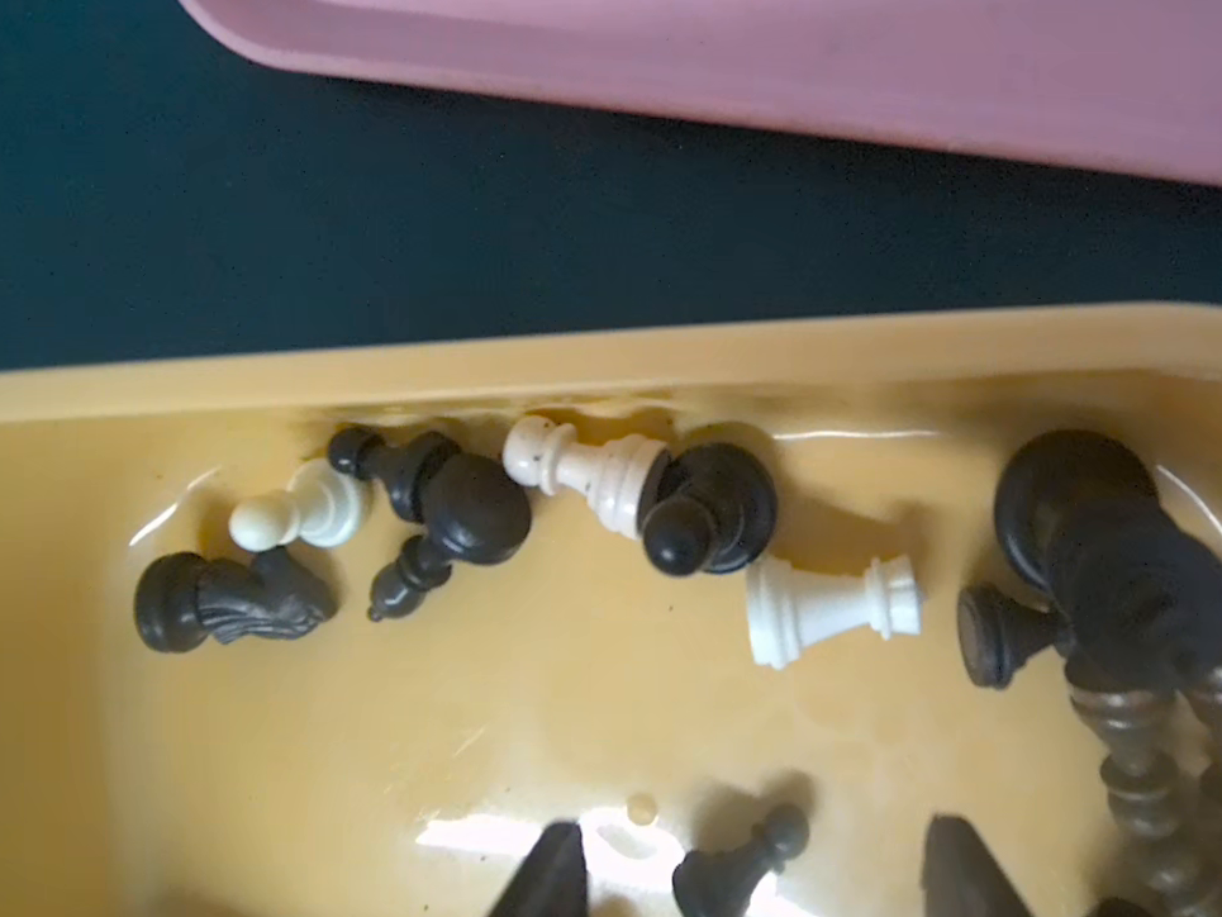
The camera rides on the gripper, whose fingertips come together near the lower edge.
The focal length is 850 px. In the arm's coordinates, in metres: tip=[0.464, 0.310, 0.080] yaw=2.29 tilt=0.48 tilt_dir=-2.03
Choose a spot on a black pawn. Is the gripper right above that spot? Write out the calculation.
Black pawn: pixel (733, 864)
Going straight down, the gripper lands at: (799, 685)
Gap right in the image: about -0.010 m
Gap up in the image: about -0.028 m
Image right, in the arm's axes = (cos(yaw), sin(yaw)) = (cos(2.29), sin(2.29)) = (-0.659, 0.752)
Image up, in the arm's axes = (-sin(yaw), cos(yaw)) = (-0.752, -0.659)
Move = gap right * image right + gap up * image up = -0.010 * (-0.659, 0.752) + (-0.028) * (-0.752, -0.659) = (0.028, 0.011) m
Target = tip + move = (0.464, 0.310) + (0.028, 0.011) = (0.492, 0.321) m
Length of the move = sqrt(0.028^2 + 0.011^2) = 0.030 m
Lined up (within 0.02 m)? 0.030 >= 0.02, so no
